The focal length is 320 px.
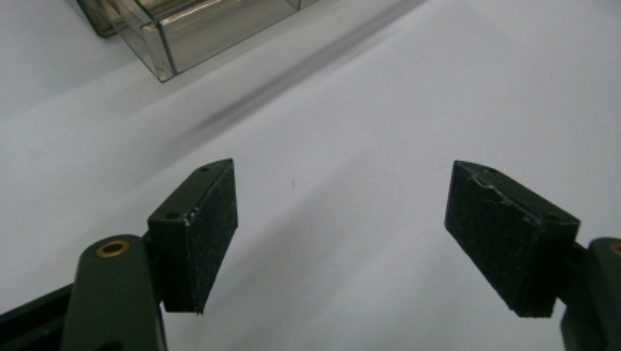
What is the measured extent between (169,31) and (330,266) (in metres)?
0.114

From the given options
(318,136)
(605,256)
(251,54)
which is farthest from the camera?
(251,54)

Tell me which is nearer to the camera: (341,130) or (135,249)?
(135,249)

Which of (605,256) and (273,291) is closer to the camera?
(605,256)

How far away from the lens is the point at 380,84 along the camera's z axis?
0.190m

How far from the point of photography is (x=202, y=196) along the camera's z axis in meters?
0.077

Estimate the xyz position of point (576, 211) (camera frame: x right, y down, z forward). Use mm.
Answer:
(140, 19, 167)

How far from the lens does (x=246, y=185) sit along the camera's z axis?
0.153 metres

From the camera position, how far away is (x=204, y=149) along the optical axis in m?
0.158

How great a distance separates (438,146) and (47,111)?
20.4cm

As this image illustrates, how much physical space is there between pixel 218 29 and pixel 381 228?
11.5 cm

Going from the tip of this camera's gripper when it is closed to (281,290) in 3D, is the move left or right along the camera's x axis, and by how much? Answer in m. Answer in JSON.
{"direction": "left", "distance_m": 0.022}

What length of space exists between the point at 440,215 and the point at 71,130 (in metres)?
0.187

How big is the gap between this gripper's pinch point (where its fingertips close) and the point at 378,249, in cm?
5.1

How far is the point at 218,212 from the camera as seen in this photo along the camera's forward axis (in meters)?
0.085

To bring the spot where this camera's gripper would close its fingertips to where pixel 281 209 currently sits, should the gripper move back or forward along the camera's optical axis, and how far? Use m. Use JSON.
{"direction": "forward", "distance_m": 0.038}

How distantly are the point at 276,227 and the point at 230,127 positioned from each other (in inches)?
2.32

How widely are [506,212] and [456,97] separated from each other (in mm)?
137

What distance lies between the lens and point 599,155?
185mm

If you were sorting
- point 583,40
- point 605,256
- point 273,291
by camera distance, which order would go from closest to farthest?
point 605,256 → point 273,291 → point 583,40

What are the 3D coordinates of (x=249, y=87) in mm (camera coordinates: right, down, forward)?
(-34, -50, 179)

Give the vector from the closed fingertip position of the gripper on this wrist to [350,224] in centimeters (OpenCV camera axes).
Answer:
(0.9, 2.1, 3.8)

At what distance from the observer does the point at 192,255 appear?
0.069 m

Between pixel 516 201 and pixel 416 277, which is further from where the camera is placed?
pixel 416 277

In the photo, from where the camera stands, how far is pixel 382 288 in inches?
5.44

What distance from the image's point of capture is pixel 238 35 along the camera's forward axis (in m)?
0.146

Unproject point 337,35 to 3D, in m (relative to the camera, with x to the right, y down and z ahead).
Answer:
(0.017, -0.090, 0.204)
